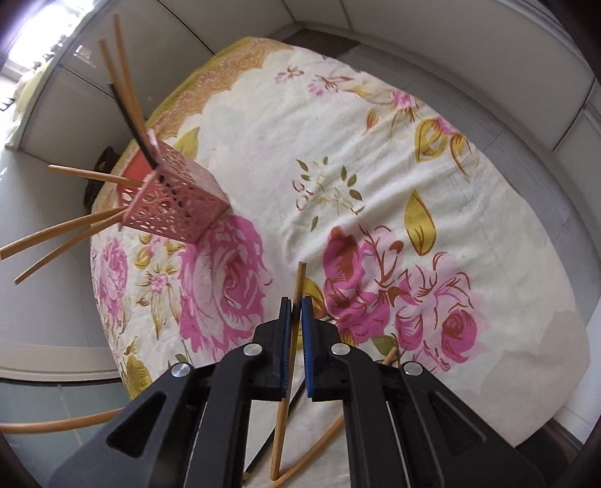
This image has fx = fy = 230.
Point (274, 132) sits 0.240 m from the camera.
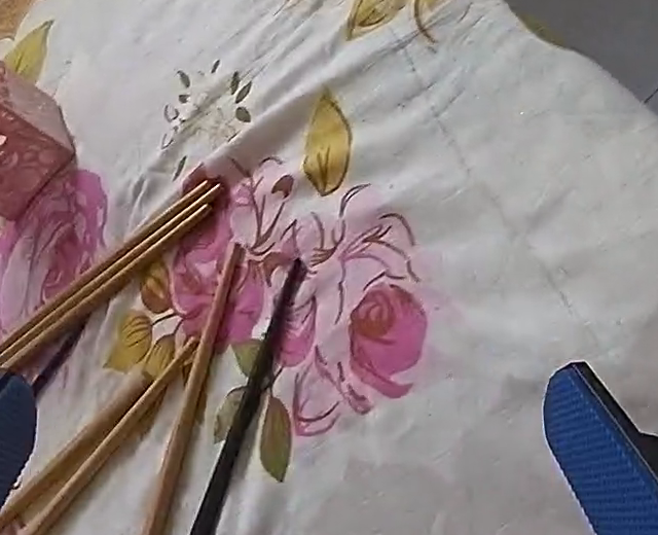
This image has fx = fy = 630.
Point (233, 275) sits 0.271 m from the camera.
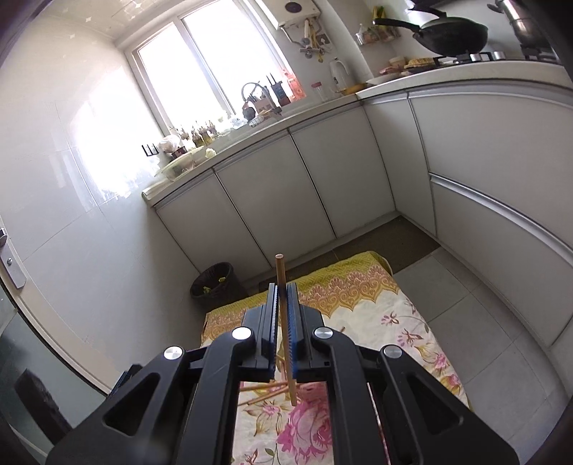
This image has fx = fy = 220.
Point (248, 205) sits 1.092 m from the camera.
